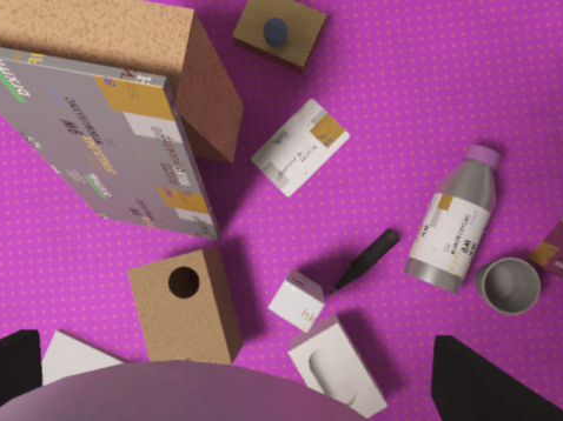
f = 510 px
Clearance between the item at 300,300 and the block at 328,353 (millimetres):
17
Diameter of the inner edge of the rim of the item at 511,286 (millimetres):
45
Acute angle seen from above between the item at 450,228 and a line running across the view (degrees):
67
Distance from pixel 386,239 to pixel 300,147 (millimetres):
121
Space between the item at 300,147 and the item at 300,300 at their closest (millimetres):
70
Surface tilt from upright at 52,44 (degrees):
90
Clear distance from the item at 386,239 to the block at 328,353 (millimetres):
18
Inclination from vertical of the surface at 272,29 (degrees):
90
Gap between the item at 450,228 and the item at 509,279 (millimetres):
12
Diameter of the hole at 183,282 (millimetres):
27
